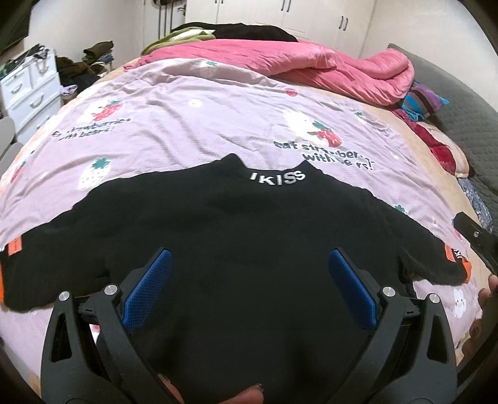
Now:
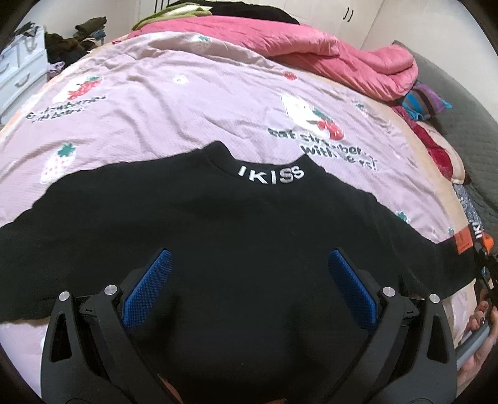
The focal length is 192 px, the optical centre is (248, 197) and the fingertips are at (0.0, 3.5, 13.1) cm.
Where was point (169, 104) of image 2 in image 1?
[189, 125]
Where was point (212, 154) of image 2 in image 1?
[228, 164]
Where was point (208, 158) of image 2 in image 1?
[225, 167]
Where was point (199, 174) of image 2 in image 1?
[219, 179]
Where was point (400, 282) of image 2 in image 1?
[400, 264]
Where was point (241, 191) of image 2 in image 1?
[251, 194]
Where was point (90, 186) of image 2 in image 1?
[126, 191]
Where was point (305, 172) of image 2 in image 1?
[306, 175]
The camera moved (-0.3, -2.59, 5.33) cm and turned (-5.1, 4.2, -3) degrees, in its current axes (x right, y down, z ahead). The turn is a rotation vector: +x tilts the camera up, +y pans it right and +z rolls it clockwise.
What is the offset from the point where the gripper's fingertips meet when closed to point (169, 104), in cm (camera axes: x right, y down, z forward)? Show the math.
Match in image 1: (189, 125)
Lens distortion: too large to triangulate
Depth by eye ≈ 27.1 cm
Right of the camera ≈ -13.1 cm
Down from the camera ≈ -15.5 cm
Offset = (right, down, depth) − fingertips = (-13.1, -15.5, 27.1) − (0.0, 3.5, 13.1) = (-13.1, -19.0, 14.0) cm
Is that point where the fingertips would close? no
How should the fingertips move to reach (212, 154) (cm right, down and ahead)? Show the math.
Match in image 1: (228, 164)
Lens distortion: small
Corrected for the turn = (228, 164) rotated by (5.1, -4.2, 3) degrees = (215, 144)
Shift in y = 144 − 154 = -10 px
Pixels from centre = 144 − 197 = -53 px
Depth = (focal length × move down − pixels from centre × move ahead) ÷ shift = (192 × (-2.59) − (-53) × 5.33) ÷ (-10) = (-497.28 − (-282.49)) ÷ (-10) = -214.79 ÷ (-10) = 21.5 cm
Right of the camera ≈ -4.2 cm
Down from the camera ≈ -5.0 cm
Offset = (right, down, depth) − fingertips = (-4.2, -5.0, 21.5) − (0.0, 3.5, 13.1) = (-4.2, -8.5, 8.4) cm
Is that point where the fingertips would close? no
